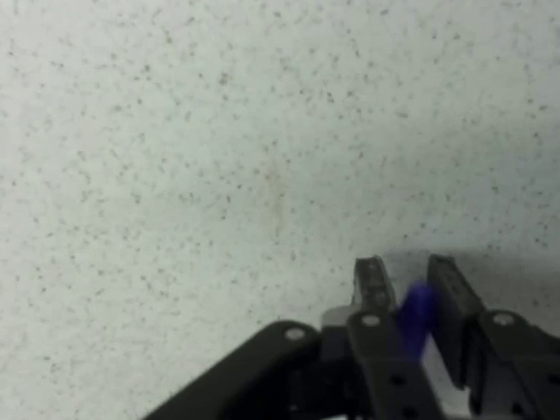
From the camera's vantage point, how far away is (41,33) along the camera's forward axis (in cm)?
17.1

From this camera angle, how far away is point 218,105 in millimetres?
175

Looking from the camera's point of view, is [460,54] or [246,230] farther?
[246,230]

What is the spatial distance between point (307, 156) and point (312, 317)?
0.208ft

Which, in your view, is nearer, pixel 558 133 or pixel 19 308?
pixel 558 133

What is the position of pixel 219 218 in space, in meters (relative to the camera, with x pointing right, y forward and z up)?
(-0.021, 0.190, -0.003)

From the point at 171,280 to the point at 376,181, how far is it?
8.4cm

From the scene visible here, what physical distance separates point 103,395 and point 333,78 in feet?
0.524

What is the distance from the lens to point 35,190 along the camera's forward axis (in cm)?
19.1

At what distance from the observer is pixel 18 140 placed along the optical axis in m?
0.185

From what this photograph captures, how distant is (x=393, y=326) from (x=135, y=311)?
11.8 centimetres

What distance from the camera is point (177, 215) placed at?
19.0 cm

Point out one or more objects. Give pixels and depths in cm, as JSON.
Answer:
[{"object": "marker", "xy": [416, 311], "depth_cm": 16.4}]

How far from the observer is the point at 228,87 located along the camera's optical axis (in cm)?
17.2

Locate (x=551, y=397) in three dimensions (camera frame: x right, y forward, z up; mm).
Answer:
(47, 89, -33)

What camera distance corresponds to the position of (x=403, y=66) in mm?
165

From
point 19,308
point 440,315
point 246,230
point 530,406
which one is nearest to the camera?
point 530,406

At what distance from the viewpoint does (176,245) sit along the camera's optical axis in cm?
19.5
